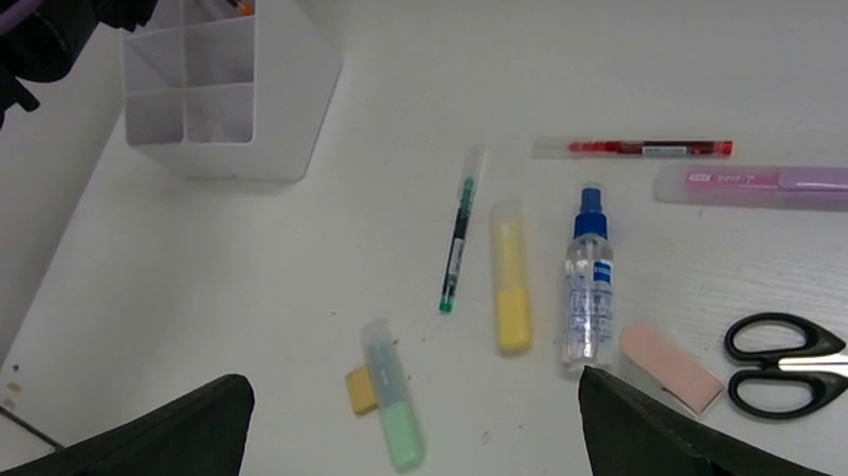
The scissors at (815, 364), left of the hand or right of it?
right
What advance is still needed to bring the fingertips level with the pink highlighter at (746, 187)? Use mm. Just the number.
214
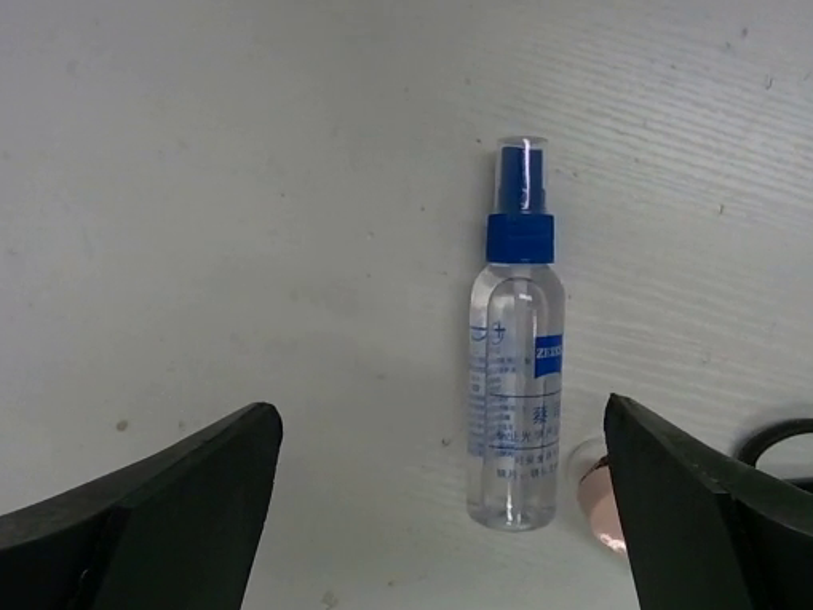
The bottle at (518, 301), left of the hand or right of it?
right
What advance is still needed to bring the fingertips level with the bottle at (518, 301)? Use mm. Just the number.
59
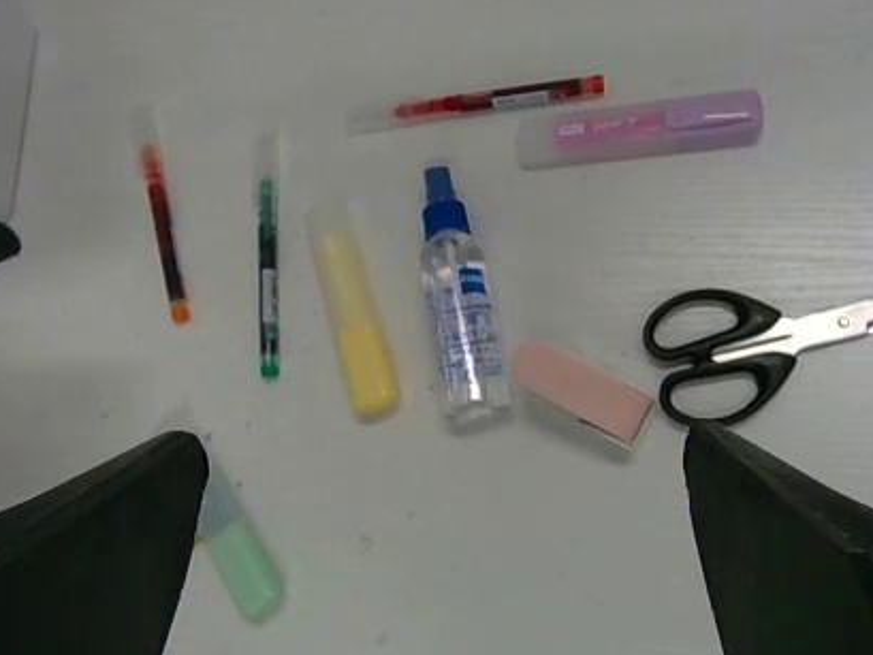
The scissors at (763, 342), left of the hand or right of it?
right
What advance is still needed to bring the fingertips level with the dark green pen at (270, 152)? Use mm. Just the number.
310
